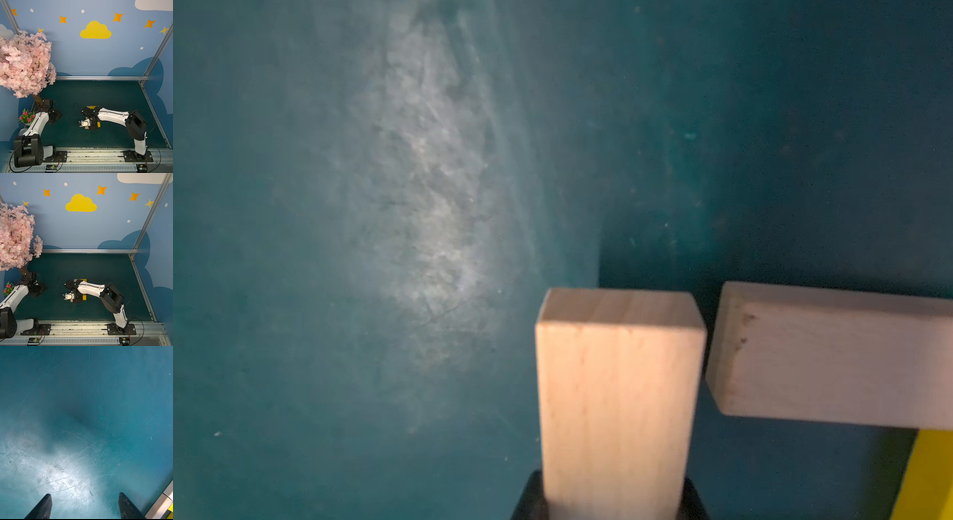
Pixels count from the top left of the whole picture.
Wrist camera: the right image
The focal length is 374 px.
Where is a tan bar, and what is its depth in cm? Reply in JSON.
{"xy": [898, 363], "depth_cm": 9.0}
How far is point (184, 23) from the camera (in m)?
0.082
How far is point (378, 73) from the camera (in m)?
0.084
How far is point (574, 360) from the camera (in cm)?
6.3
